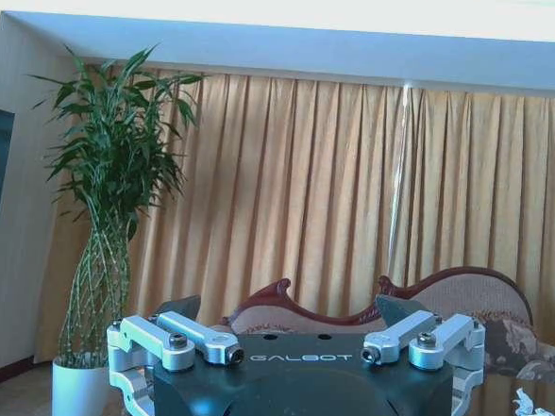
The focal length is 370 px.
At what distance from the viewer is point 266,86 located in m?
2.811

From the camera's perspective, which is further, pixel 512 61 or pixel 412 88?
pixel 412 88

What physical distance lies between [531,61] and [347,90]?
1.127m

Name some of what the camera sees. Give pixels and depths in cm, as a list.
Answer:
- crumpled white scrap (533, 412): 64.5 cm

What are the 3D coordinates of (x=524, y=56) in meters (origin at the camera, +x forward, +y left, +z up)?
(2.073, -1.357, 0.836)

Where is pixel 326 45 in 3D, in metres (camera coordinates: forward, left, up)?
(2.180, -0.281, 0.944)

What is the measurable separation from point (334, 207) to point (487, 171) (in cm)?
112.3

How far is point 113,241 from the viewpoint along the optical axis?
2.041m

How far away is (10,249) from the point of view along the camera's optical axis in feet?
7.710

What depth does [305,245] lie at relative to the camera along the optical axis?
8.715 feet

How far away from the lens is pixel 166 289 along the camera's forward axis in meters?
2.639

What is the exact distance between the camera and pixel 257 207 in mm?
2732

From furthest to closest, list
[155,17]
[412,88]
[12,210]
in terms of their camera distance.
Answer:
[412,88], [12,210], [155,17]

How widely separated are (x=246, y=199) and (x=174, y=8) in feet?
4.222

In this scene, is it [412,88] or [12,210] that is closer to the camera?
[12,210]

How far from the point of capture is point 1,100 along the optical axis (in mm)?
2185

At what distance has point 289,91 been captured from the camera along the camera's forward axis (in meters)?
2.797

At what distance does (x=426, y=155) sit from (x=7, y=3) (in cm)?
281.1
